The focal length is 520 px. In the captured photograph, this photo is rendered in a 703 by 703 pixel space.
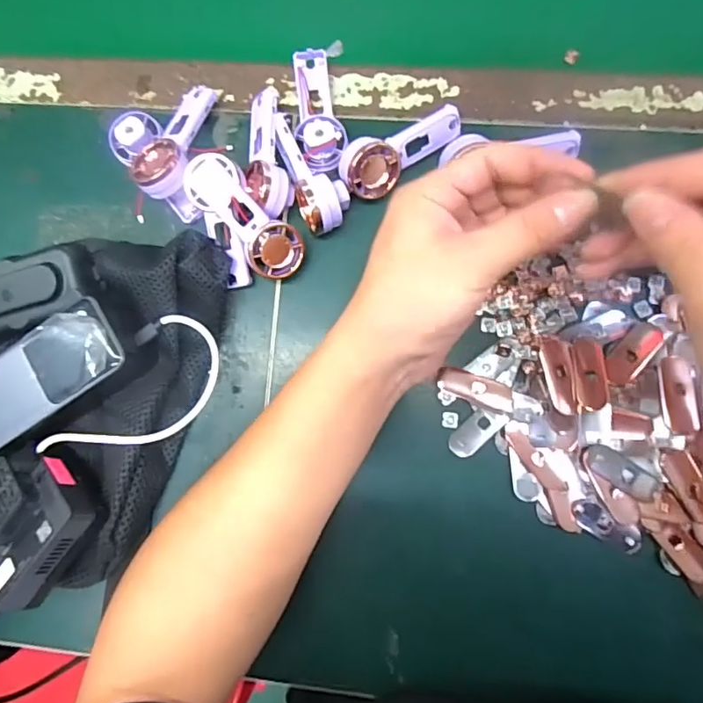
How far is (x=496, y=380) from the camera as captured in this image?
1.209 feet

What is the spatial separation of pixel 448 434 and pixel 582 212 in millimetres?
174

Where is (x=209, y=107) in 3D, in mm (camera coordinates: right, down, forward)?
(-107, -183, 369)

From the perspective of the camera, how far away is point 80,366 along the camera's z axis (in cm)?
31.7

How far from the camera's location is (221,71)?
0.387m

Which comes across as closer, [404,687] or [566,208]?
[566,208]

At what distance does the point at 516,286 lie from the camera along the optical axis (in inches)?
14.80

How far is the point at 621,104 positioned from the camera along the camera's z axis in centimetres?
38.3

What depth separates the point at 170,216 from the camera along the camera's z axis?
378 millimetres

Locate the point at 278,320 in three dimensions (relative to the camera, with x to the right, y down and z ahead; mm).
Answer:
(-55, -23, 377)

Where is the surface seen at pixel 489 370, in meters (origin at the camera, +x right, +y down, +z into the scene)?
(0.094, 0.012, 0.372)

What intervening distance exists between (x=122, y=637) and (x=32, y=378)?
16.2 cm

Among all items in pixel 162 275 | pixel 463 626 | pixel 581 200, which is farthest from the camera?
pixel 463 626

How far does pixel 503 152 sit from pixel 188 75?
0.264 meters

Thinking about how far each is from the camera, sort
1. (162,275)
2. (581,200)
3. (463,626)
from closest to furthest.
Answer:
(581,200)
(162,275)
(463,626)

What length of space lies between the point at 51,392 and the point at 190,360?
0.090 m

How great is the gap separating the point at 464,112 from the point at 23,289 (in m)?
0.339

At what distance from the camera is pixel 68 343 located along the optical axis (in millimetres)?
314

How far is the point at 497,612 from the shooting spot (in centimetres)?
36.9

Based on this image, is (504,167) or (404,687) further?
(404,687)

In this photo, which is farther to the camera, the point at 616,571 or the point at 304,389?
the point at 616,571

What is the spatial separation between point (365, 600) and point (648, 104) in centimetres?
40.3

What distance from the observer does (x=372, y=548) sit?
37.2 centimetres
